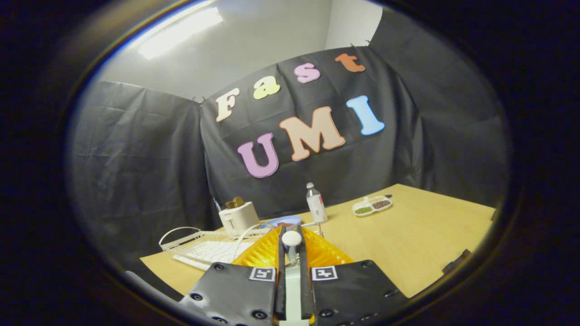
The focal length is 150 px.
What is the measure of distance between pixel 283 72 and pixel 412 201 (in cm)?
130.5

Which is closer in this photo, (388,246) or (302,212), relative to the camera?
(388,246)

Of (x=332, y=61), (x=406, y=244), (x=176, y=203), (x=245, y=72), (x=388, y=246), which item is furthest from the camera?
(x=245, y=72)

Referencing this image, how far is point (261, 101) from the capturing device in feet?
3.358

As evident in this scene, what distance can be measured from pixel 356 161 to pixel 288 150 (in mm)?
444

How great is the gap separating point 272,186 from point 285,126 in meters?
0.488

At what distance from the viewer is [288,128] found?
96.9 cm

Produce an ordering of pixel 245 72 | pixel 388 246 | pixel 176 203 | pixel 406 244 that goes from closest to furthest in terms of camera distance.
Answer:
pixel 406 244 → pixel 388 246 → pixel 176 203 → pixel 245 72

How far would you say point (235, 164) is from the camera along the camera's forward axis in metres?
1.108

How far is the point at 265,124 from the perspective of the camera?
1.018 metres

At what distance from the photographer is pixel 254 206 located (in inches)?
42.20

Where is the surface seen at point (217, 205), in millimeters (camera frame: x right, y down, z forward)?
(-640, 350, 1074)

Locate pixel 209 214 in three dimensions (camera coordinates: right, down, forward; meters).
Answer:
(-0.665, 0.406, 0.966)

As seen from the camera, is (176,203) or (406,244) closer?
(406,244)

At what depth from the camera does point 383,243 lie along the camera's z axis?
26.3 centimetres

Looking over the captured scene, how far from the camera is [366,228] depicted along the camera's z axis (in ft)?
1.248

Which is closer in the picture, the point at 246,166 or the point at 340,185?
the point at 340,185

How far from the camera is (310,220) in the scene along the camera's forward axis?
0.630 metres

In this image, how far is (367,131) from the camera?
805 millimetres

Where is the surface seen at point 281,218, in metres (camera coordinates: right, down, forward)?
(-0.067, 0.293, 0.722)

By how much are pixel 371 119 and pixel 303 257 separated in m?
0.952

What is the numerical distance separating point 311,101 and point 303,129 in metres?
0.249

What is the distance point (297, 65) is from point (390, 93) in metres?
0.783
